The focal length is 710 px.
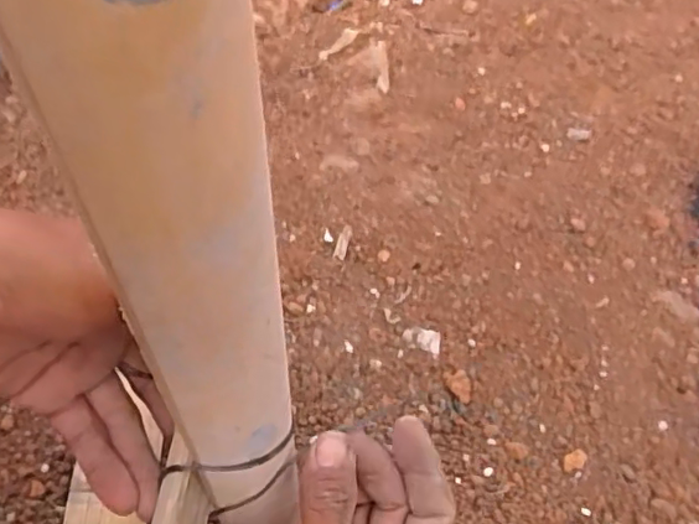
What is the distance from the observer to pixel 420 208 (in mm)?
562

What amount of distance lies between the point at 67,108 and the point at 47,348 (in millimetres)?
189

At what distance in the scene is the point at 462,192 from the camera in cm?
56.9

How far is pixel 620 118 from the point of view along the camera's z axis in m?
0.62

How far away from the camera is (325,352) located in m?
0.50

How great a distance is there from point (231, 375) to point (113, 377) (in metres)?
0.12

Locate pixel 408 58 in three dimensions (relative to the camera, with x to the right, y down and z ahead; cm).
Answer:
(4.9, -17.3, 67.2)

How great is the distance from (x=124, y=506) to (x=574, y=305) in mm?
348

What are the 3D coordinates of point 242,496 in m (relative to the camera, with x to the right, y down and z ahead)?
(-0.047, 0.102, 0.295)

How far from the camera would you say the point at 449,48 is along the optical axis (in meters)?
0.68

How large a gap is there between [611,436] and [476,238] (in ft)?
0.56

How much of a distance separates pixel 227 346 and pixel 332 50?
54.9 cm

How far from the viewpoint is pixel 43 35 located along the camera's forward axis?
0.340ft

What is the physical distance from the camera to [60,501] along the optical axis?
0.43 m

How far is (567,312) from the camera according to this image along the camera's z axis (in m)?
0.51

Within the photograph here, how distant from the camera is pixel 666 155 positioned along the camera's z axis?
0.61 meters

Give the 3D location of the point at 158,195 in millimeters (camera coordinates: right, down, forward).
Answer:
(-37, -12, 136)
